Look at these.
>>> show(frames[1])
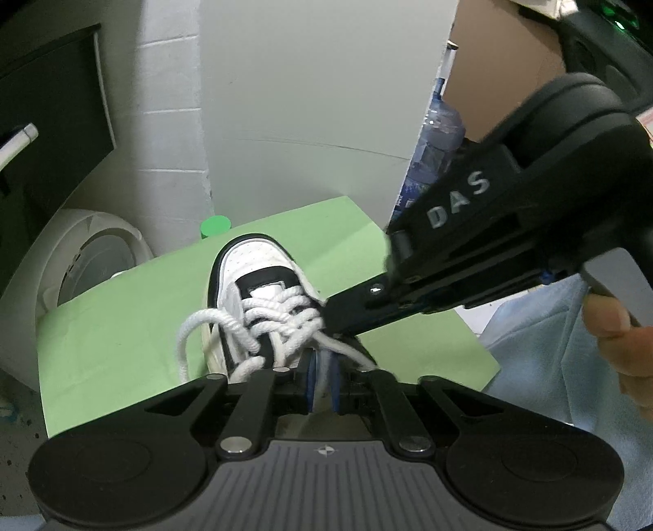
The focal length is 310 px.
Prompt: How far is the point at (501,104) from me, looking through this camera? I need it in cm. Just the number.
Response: 129.8

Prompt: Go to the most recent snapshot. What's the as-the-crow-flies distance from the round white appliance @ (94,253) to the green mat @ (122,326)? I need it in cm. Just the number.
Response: 18.6

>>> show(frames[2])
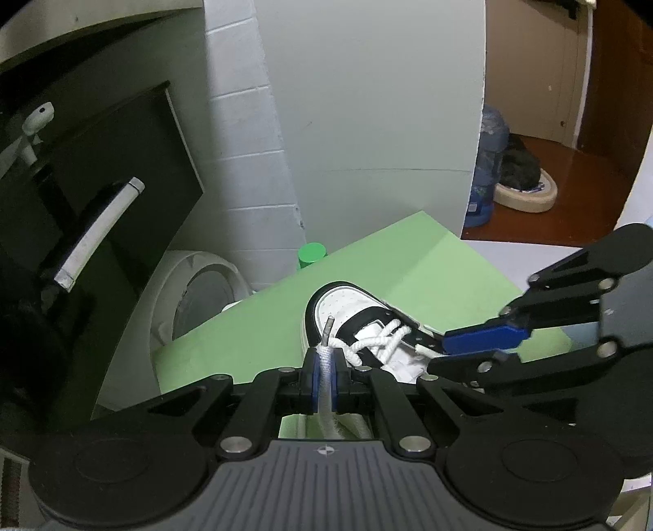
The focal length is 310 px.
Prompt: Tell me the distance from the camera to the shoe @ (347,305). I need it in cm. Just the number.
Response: 26.9

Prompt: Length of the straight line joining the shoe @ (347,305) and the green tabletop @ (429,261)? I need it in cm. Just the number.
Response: 17.7

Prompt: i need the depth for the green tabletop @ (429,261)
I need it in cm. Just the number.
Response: 39.1

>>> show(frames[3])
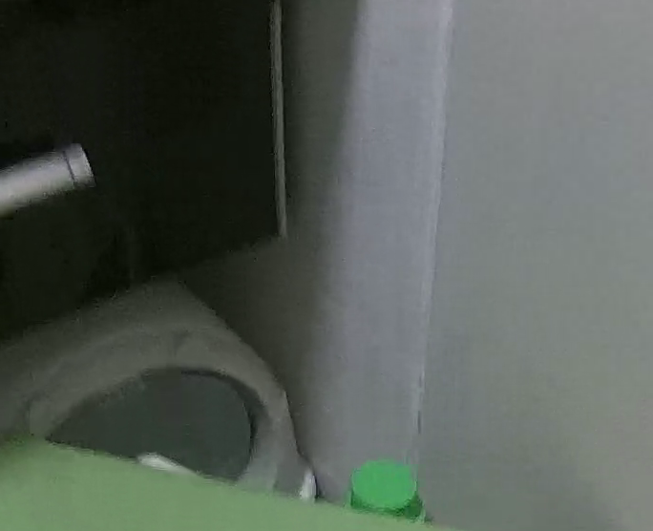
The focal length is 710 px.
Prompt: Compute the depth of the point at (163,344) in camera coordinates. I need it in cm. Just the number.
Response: 55.4

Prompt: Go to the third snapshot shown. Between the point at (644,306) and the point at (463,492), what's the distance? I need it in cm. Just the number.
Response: 24.2

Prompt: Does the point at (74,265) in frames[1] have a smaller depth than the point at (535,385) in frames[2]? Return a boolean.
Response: false

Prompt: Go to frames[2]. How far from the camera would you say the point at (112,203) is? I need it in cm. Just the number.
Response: 23.4

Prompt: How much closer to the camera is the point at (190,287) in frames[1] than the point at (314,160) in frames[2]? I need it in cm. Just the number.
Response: 12.1

